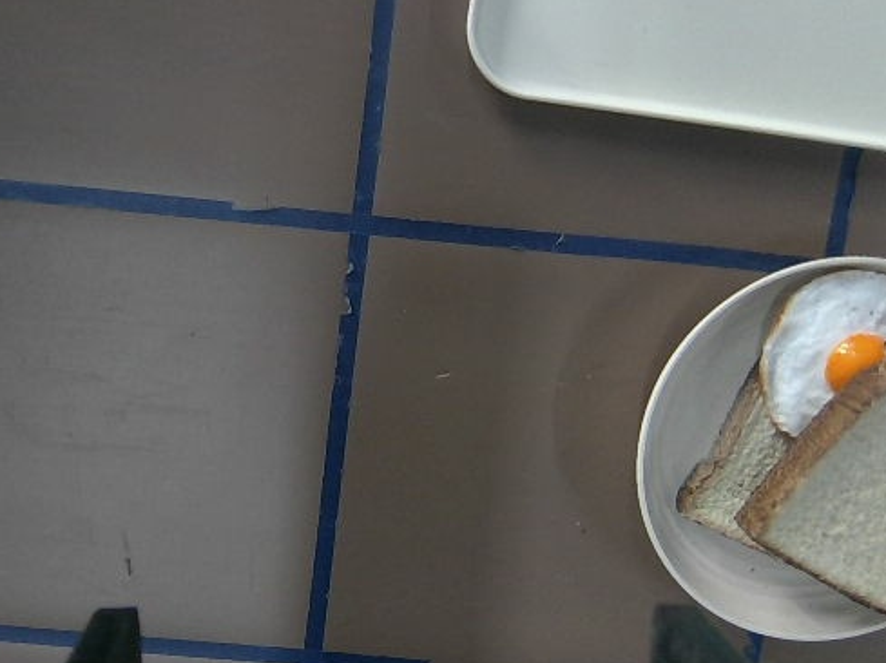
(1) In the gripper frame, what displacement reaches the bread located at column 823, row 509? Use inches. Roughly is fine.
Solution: right by 9, down by 2, forward by 10
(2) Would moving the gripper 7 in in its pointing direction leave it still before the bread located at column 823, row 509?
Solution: yes
